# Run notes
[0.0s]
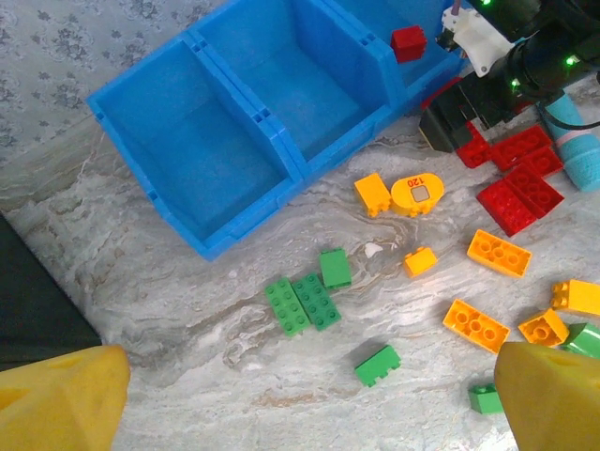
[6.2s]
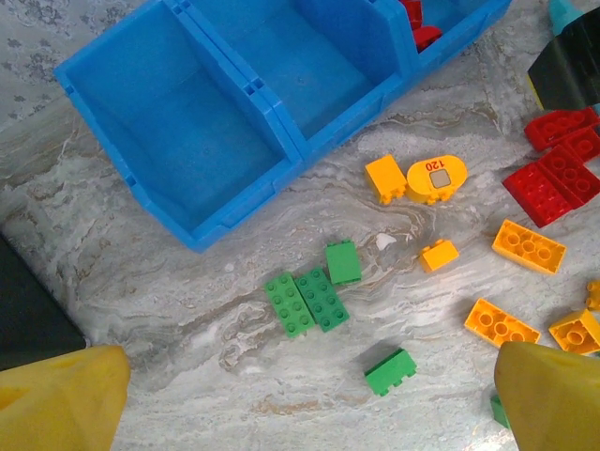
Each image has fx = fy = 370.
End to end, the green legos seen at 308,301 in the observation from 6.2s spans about 6.3 cm.
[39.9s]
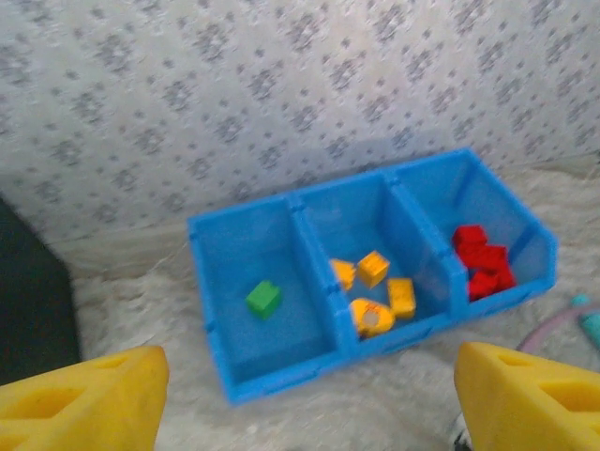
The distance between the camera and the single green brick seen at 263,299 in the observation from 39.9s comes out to 51.7 cm.
